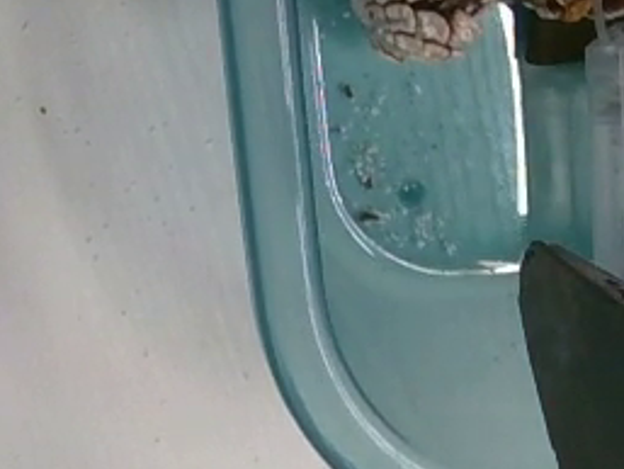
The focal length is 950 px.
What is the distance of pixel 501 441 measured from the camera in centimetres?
32.0

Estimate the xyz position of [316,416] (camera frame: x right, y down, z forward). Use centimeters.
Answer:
(0.1, 3.8, 20.4)

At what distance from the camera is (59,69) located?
0.813ft

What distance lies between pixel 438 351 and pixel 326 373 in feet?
0.360

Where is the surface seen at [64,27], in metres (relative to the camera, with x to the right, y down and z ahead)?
(-0.066, -0.055, 0.245)

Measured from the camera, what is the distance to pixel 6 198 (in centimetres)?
25.5

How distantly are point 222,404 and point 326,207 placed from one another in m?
0.069

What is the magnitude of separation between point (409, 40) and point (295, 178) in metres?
0.069

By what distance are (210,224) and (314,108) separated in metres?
0.045

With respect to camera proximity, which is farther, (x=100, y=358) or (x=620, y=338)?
(x=100, y=358)

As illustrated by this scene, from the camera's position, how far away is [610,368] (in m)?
0.116

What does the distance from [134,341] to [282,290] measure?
0.331ft

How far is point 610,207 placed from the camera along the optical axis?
0.885 feet

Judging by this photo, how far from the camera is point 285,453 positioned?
0.303 metres

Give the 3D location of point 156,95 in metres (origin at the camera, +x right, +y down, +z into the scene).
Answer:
(-0.043, -0.038, 0.256)

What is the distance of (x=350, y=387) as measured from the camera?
203 mm

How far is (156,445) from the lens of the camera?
29.1 cm

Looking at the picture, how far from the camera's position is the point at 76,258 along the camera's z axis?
0.873 feet

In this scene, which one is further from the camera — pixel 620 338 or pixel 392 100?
pixel 392 100
